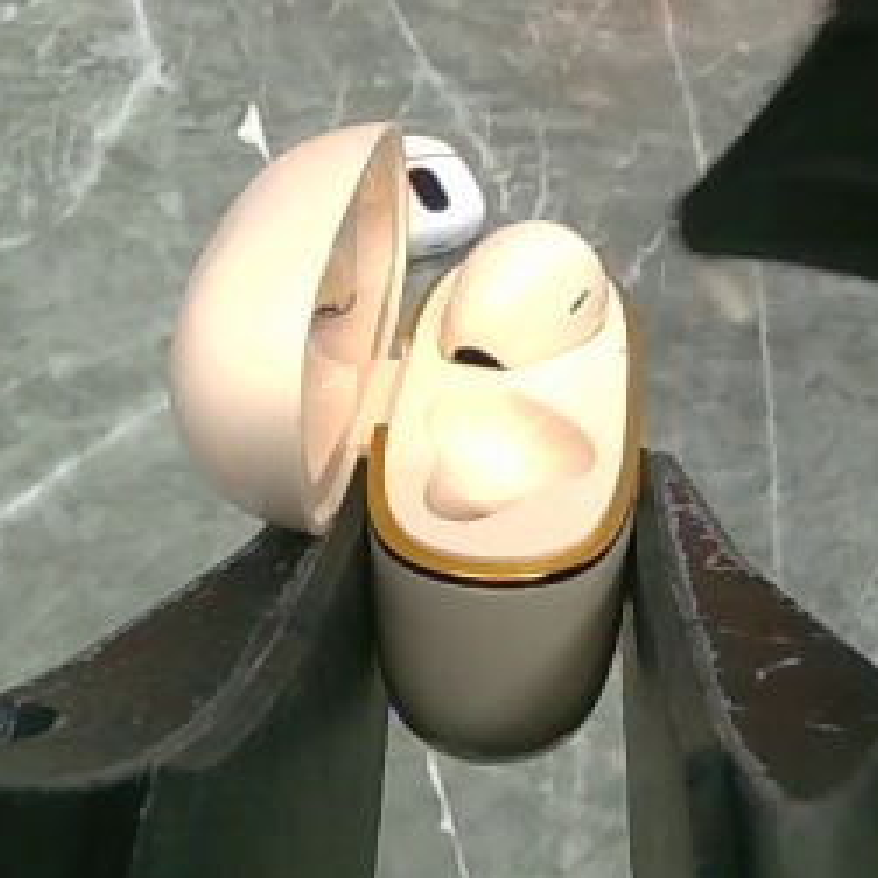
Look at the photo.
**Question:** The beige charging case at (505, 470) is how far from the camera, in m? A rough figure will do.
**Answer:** 0.12 m

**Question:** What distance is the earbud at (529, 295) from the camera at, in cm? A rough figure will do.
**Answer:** 13 cm

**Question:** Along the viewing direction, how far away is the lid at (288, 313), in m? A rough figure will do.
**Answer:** 0.11 m

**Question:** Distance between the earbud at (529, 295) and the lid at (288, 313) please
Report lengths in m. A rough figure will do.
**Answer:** 0.03 m

